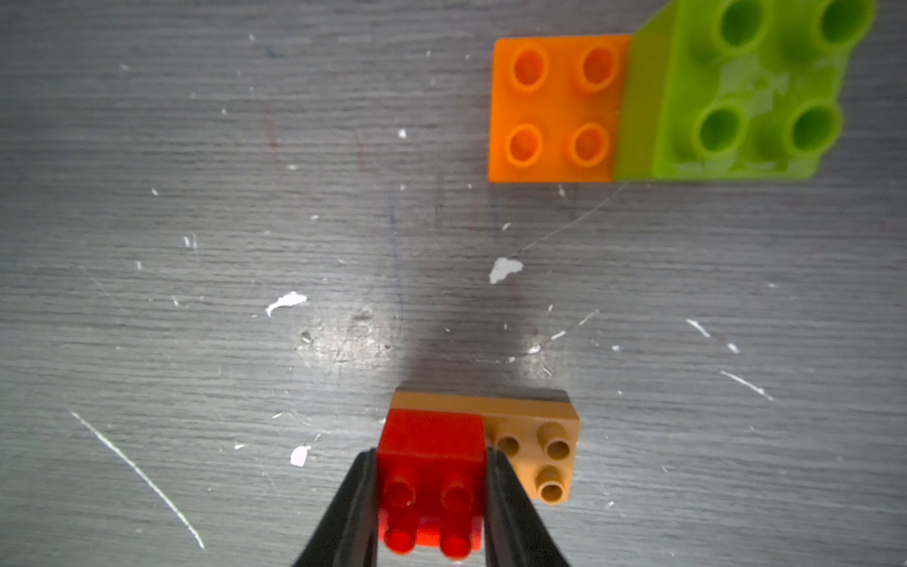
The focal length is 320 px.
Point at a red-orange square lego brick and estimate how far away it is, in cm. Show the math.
Location: (555, 77)
Edge pixels: (491, 106), (619, 110)
Apparent span = sqrt((619 - 491)^2 + (110 - 106)^2) = 128 px
Actual span ≈ 3.0 cm
Distance = focal length * actual span / apparent span = 320 * 3.0 / 128 = 7.5 cm
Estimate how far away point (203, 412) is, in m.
0.124
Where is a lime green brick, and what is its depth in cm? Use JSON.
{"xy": [729, 107], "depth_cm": 5.6}
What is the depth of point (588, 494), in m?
0.119
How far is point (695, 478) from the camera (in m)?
0.113
